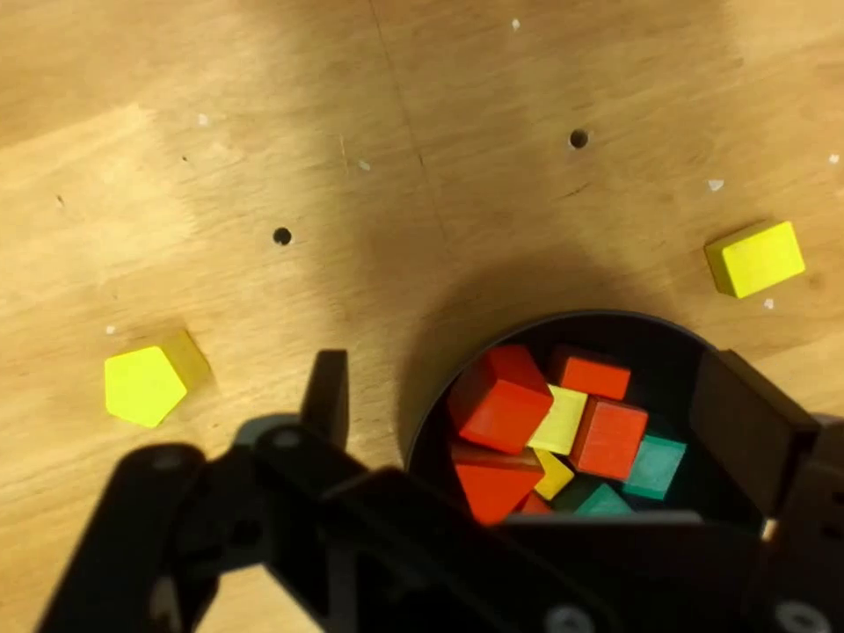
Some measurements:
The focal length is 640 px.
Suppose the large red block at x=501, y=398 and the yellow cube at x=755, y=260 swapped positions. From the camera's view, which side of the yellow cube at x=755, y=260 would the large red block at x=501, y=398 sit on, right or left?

Right.

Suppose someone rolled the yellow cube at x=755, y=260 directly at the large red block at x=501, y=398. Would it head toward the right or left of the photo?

Left.

